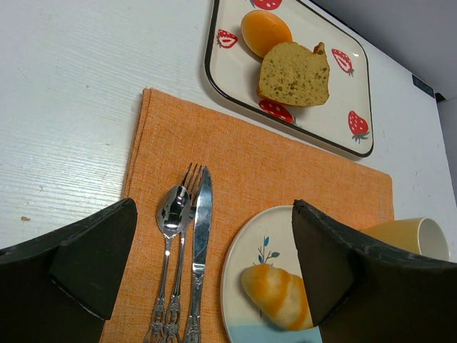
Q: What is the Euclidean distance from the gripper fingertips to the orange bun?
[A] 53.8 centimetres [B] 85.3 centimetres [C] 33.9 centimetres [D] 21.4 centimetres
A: C
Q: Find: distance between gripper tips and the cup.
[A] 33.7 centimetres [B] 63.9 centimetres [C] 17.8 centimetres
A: A
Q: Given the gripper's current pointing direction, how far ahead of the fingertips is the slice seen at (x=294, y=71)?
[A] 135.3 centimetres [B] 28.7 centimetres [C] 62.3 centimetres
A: B
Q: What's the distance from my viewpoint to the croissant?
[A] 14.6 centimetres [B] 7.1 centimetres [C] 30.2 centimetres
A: C
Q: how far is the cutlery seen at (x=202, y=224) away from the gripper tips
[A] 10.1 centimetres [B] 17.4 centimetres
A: B
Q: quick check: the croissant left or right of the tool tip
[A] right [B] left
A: A
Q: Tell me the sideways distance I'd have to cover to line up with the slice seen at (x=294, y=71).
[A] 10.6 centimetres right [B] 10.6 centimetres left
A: A
